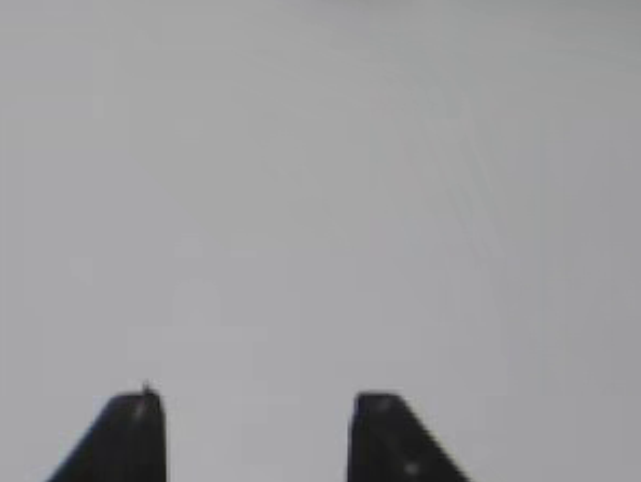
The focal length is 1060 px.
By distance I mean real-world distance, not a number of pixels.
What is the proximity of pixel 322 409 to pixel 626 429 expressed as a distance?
0.11 m

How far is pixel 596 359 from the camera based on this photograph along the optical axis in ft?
1.36

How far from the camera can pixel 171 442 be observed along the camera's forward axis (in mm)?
389

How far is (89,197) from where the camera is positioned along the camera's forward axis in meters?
0.46

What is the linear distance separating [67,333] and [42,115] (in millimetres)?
125

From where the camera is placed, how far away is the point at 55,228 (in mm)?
449

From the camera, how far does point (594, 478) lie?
15.14 inches

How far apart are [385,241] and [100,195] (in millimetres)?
126

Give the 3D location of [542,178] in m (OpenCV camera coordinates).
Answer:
(0.096, -0.027, 0.469)

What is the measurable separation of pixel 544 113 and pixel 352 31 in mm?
104

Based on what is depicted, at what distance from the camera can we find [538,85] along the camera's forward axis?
19.90 inches

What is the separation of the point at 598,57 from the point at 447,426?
8.50 inches

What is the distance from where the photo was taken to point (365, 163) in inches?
18.65

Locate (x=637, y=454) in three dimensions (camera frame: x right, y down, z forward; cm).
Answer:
(11.1, 7.5, 39.1)

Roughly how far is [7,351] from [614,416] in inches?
9.05

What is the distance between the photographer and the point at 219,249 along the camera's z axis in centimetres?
44.3

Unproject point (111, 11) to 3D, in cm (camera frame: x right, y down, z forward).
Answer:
(-10.8, -11.8, 53.7)

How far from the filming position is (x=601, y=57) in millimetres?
517
